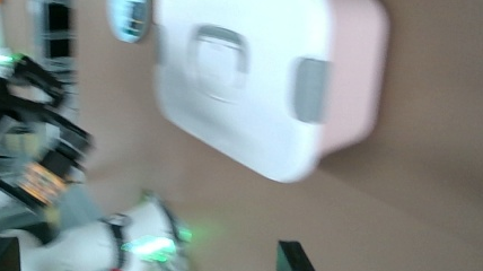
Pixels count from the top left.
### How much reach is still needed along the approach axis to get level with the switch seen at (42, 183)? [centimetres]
20.9

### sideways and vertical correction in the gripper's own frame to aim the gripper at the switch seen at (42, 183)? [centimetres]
left 10.7 / down 4.4

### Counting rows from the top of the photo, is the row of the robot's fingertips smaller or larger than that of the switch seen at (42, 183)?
larger

